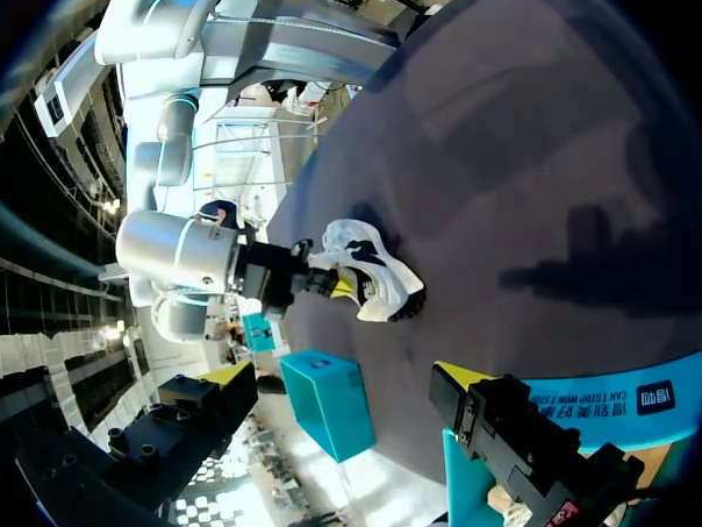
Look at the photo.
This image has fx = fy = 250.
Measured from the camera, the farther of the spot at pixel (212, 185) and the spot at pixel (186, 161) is the spot at pixel (212, 185).
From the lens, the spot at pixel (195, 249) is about 275 mm away.
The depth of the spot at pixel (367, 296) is 443 mm.
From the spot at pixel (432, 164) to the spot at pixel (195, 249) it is 380 mm.
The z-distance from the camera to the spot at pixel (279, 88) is 1887 mm.
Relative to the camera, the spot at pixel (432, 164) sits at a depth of 371 mm.
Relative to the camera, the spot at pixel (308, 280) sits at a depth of 376 mm.
